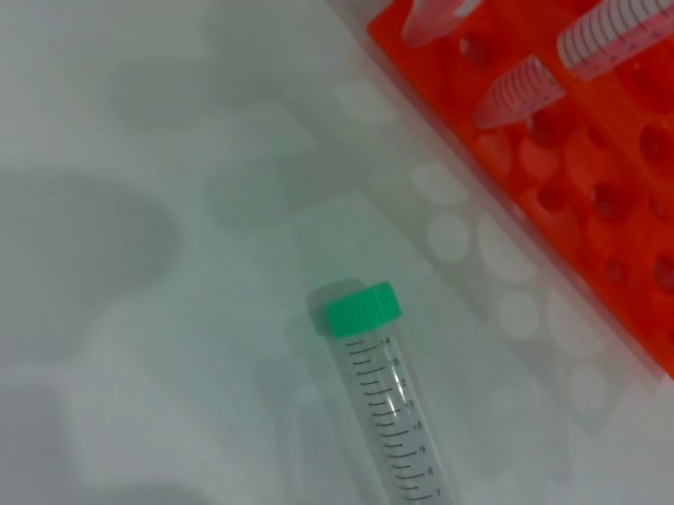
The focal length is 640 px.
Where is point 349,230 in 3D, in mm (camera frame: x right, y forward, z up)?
(6, 198, 8)

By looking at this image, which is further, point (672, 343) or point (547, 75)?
point (672, 343)

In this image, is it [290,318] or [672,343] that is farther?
[672,343]

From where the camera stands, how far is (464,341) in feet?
0.679

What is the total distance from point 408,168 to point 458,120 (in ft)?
0.077

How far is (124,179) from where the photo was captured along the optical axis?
175 millimetres

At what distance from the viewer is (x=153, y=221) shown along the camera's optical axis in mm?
176

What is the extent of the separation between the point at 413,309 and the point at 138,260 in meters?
0.084

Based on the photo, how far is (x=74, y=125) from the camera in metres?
0.172

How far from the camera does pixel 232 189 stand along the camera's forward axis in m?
0.186

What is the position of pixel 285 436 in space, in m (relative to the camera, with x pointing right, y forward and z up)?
(-0.012, 0.179, -0.050)

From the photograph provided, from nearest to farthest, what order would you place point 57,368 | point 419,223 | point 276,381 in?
point 57,368 → point 276,381 → point 419,223

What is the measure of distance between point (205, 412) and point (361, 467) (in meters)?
0.048

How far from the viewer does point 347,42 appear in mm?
211

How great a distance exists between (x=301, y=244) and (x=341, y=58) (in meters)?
0.065

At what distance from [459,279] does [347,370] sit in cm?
5.1

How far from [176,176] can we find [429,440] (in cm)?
10.2

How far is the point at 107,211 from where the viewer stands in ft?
0.563

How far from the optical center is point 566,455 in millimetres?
213

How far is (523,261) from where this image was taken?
0.222 metres

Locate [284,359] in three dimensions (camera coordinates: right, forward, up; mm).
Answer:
(-13, 183, -30)

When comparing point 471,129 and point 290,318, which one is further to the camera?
point 471,129

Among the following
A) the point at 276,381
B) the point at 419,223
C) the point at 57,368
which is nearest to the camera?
the point at 57,368
